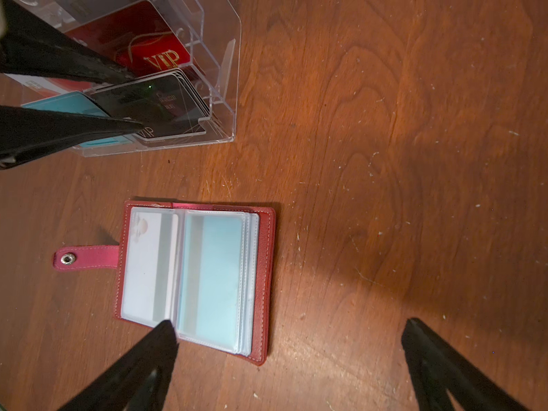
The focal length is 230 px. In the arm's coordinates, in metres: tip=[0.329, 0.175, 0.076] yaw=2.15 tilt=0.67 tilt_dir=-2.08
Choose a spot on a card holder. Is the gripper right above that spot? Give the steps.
Card holder: at (263, 284)
Going straight down, the gripper lands at: (321, 289)
Offset right in the image ~ -0.041 m
Offset up in the image ~ 0.002 m
Image right, in the arm's axes = (cos(yaw), sin(yaw)) = (cos(2.15), sin(2.15)) = (-0.547, 0.837)
Image up, in the arm's axes = (-sin(yaw), cos(yaw)) = (-0.837, -0.547)
Move = offset right * image right + offset up * image up = -0.041 * (-0.547, 0.837) + 0.002 * (-0.837, -0.547) = (0.021, -0.035) m
New position = tip + move = (0.329, 0.175) + (0.021, -0.035) = (0.350, 0.140) m
Distance to move = sqrt(0.021**2 + (-0.035)**2) = 0.041 m
Lined up (within 0.02 m)? 0.041 >= 0.02, so no
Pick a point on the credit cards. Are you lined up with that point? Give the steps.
Credit cards: at (173, 103)
Going straight down, the gripper lands at: (321, 289)
Offset right in the image ~ -0.099 m
Offset up in the image ~ 0.126 m
Image right, in the arm's axes = (cos(yaw), sin(yaw)) = (cos(2.15), sin(2.15)) = (-0.547, 0.837)
Image up, in the arm's axes = (-sin(yaw), cos(yaw)) = (-0.837, -0.547)
Move = offset right * image right + offset up * image up = -0.099 * (-0.547, 0.837) + 0.126 * (-0.837, -0.547) = (-0.051, -0.152) m
New position = tip + move = (0.329, 0.175) + (-0.051, -0.152) = (0.278, 0.023) m
Distance to move = sqrt((-0.051)**2 + (-0.152)**2) = 0.160 m
Lined up (within 0.02 m)? 0.160 >= 0.02, so no
